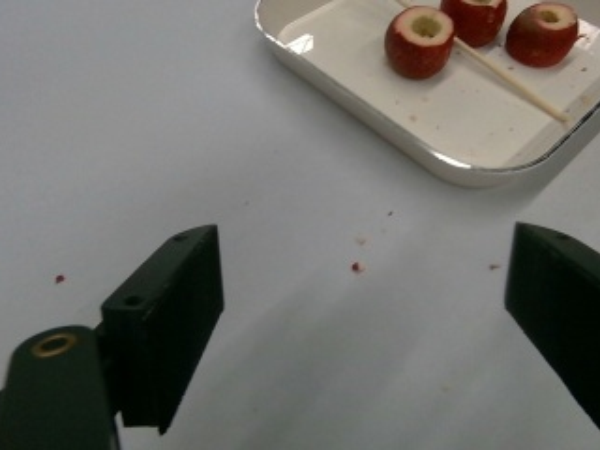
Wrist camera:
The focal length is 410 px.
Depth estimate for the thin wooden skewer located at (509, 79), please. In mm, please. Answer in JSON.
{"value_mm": 179}
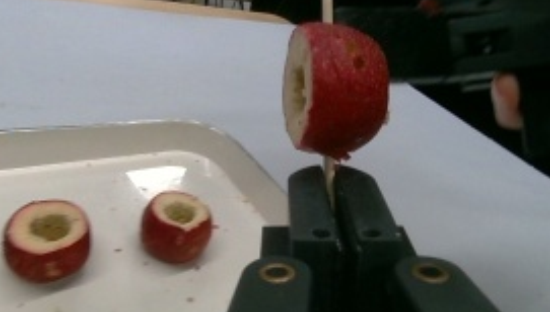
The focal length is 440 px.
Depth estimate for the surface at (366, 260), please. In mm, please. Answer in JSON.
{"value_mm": 73}
